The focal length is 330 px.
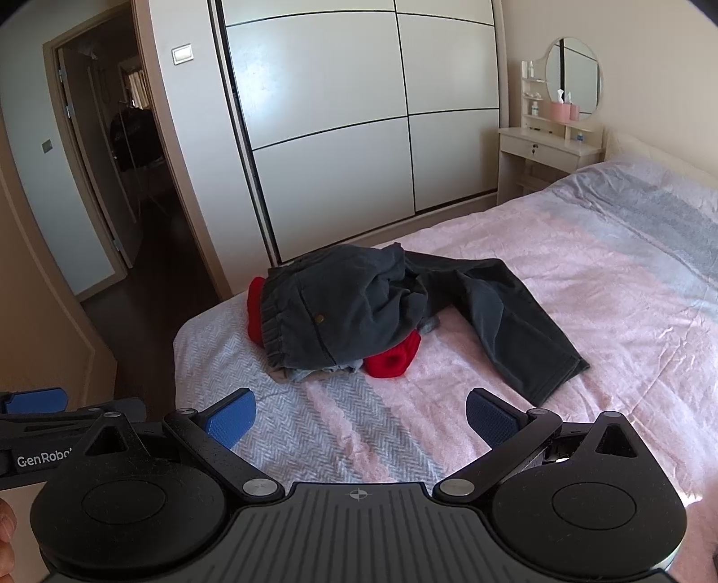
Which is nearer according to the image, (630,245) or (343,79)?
(630,245)

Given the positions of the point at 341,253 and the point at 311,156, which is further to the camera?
the point at 311,156

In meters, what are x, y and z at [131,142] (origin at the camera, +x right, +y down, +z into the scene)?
(-2.243, -1.658, 2.425)

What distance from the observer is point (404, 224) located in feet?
6.604

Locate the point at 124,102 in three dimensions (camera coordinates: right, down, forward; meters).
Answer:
(-2.703, -2.390, 2.566)

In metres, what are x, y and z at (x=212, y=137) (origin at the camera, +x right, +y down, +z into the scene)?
(-0.665, -0.785, 1.263)

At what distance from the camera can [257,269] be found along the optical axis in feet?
5.675

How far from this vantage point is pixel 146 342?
1635mm

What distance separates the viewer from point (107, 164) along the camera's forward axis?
2.127m

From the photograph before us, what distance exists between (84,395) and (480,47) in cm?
287.5

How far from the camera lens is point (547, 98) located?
5.117 feet

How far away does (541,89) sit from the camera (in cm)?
155.6

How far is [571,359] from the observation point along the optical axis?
54.3 centimetres

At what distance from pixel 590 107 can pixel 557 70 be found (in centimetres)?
31.3

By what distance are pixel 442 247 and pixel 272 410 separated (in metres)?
0.614

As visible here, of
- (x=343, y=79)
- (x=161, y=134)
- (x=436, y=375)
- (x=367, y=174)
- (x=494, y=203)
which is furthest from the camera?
(x=494, y=203)

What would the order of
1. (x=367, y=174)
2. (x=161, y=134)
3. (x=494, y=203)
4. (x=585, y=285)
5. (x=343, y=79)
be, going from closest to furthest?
1. (x=585, y=285)
2. (x=161, y=134)
3. (x=343, y=79)
4. (x=367, y=174)
5. (x=494, y=203)

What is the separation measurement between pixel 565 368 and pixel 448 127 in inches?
69.57

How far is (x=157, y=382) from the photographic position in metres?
1.396

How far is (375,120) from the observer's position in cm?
158.2

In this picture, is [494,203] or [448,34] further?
[494,203]

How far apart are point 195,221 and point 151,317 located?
0.790 meters

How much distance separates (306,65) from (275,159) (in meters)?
0.502
